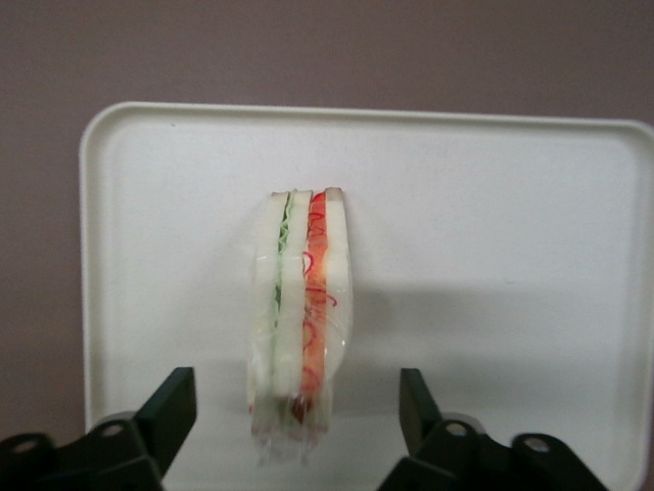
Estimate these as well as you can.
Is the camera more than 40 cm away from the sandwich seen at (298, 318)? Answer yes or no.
no
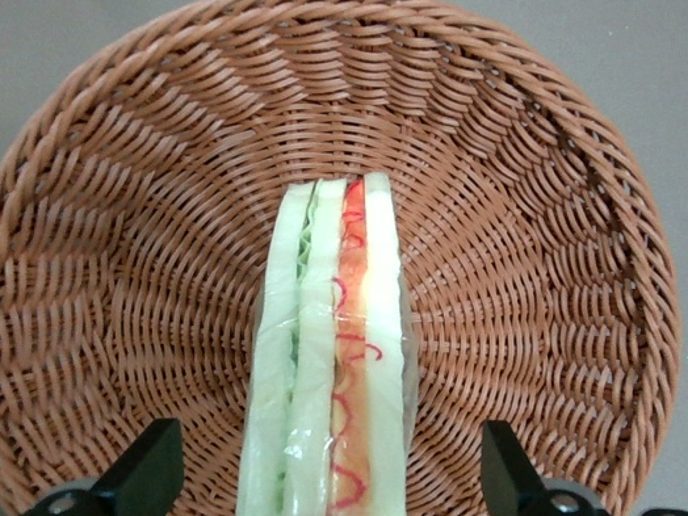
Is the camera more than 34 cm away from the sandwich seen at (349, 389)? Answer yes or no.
no
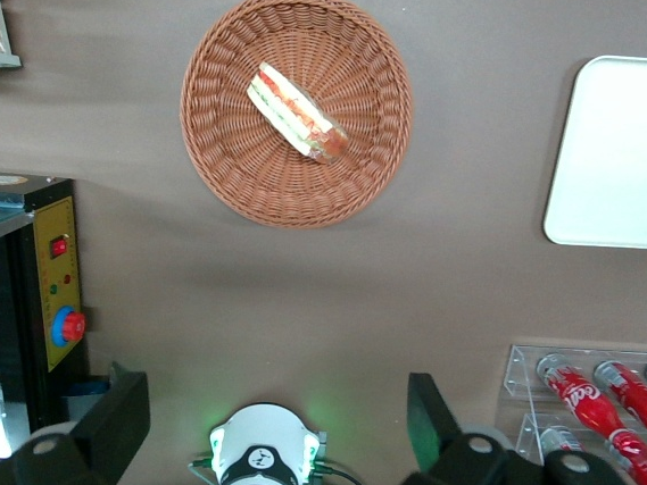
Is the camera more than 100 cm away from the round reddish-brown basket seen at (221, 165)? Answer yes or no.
no
